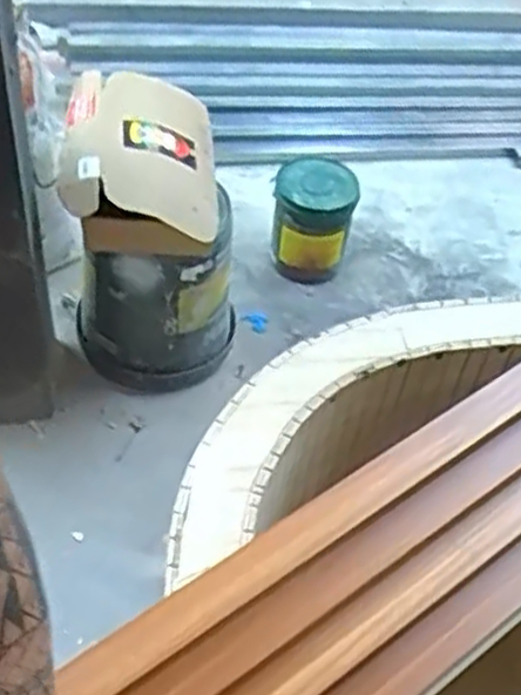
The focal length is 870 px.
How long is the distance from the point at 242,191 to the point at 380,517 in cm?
141.6

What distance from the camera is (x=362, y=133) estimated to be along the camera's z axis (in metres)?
2.298

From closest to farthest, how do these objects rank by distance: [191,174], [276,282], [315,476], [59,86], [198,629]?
[198,629]
[315,476]
[191,174]
[276,282]
[59,86]

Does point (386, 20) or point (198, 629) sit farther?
point (386, 20)

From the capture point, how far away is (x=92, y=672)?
21.23 inches

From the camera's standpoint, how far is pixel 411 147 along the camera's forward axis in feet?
7.677

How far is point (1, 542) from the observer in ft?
1.246

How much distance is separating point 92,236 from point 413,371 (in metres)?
0.692

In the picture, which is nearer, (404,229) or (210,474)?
(210,474)

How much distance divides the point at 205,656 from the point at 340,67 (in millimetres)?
2058

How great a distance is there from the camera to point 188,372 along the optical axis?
5.266 feet

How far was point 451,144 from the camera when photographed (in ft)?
7.645

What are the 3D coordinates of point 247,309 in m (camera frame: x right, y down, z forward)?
(-0.028, -0.077, 1.819)

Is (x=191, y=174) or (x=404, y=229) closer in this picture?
(x=191, y=174)

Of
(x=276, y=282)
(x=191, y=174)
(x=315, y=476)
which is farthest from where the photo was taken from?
(x=276, y=282)

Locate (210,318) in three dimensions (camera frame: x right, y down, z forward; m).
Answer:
(-0.087, -0.048, 1.526)

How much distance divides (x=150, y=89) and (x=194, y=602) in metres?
1.023

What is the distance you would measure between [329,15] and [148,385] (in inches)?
54.71

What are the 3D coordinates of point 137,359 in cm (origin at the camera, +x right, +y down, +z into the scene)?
(-22.3, 2.4, 158.4)

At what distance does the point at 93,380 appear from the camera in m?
1.646

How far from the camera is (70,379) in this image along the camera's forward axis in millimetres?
1626

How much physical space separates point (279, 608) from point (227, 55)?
196.3cm

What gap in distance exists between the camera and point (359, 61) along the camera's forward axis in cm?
245.2
